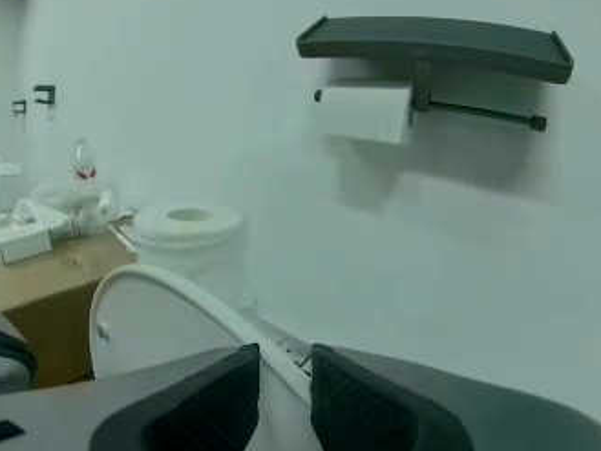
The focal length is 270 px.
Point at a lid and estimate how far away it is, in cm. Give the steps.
Position in the image: (179, 221)
Edges: (134, 222), (243, 222)
Span in pixels = 243 - 134 = 109 px
Actual span ≈ 9.8 cm
Distance from the camera = focal length · actual span / span in pixels = 270 · 9.8 / 109 = 24.3 cm
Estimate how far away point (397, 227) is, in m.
0.36
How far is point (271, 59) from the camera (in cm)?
41.3
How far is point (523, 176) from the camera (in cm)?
26.5
